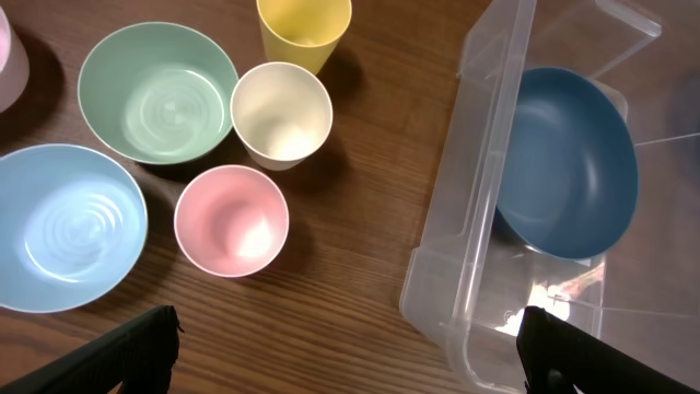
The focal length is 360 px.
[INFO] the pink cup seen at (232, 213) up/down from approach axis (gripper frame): 80 millimetres down
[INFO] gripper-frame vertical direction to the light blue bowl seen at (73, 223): down
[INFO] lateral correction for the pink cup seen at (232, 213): left
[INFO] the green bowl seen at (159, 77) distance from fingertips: 323 millimetres
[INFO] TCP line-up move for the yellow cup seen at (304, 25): 46 millimetres to the left; 71 millimetres up
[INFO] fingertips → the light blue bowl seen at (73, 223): 301 millimetres
